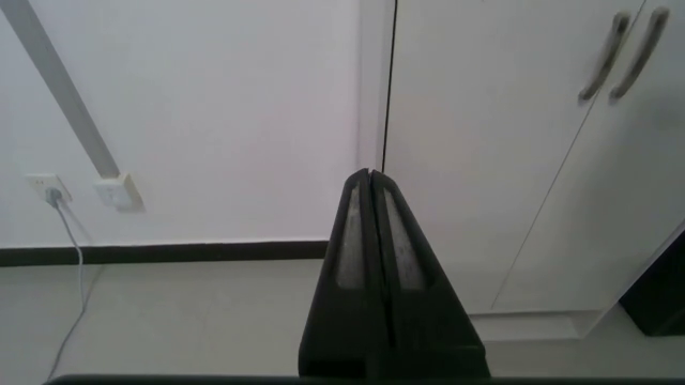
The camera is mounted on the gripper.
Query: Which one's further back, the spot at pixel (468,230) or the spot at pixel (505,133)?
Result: The spot at pixel (468,230)
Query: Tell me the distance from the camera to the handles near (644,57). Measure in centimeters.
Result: Around 33.0 cm
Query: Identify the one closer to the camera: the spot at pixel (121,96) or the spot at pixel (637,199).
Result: The spot at pixel (637,199)
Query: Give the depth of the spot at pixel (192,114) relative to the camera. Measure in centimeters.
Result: Around 61.3 cm
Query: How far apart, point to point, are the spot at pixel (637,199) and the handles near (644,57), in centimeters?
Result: Around 21.8 cm
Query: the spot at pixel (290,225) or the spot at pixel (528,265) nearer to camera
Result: The spot at pixel (528,265)
